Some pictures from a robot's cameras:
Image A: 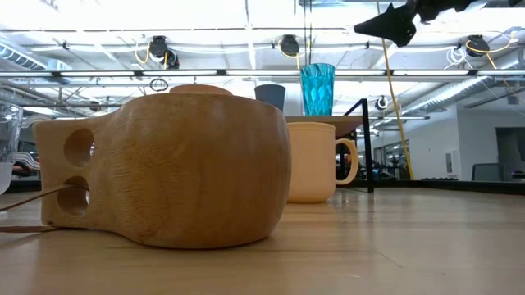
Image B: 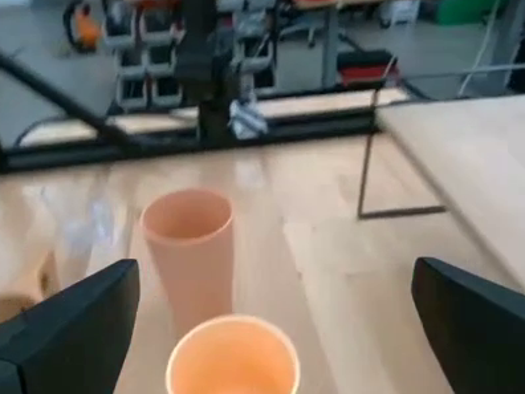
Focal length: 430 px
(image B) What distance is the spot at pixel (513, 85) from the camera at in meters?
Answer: roughly 2.97m
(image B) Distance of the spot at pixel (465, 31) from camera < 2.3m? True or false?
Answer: false
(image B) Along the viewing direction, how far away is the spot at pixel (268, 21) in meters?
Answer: roughly 2.21m
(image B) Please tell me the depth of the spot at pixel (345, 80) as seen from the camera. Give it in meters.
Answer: roughly 2.76m
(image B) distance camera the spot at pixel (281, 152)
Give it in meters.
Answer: roughly 0.70m
